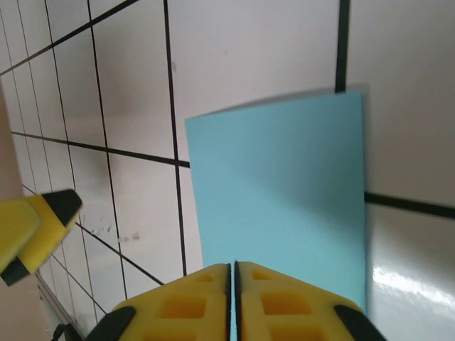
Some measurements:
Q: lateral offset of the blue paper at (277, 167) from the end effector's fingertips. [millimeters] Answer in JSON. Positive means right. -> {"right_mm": 20}
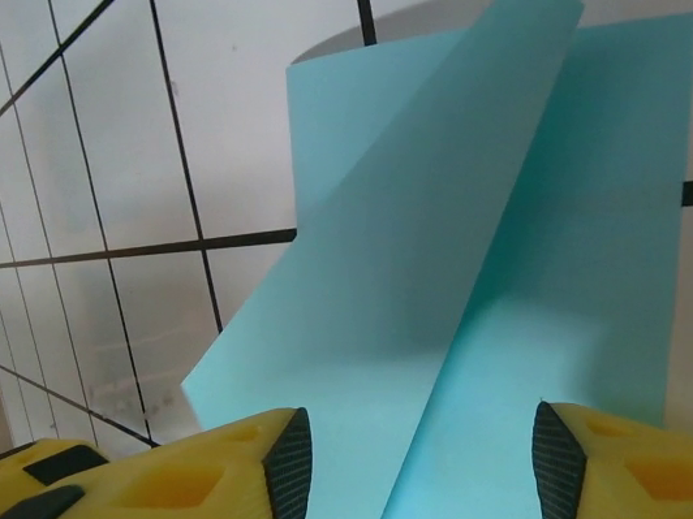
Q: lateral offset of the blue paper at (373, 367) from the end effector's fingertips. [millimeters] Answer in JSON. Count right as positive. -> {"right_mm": -12}
